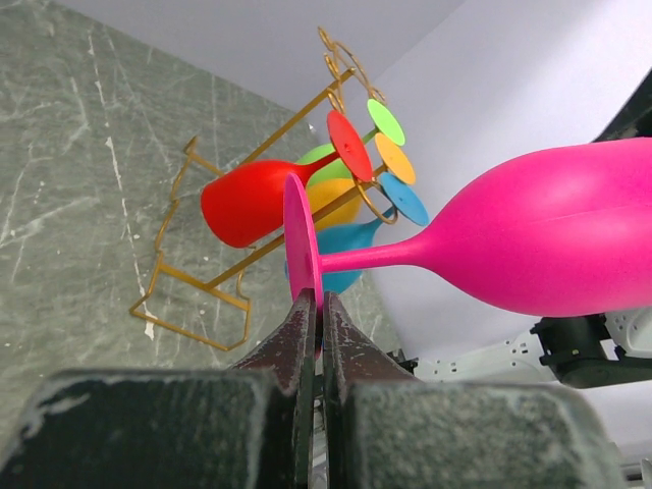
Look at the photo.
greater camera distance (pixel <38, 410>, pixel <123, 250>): pixel <123, 250>
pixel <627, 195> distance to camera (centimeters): 15.7
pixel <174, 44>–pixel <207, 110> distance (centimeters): 14.8
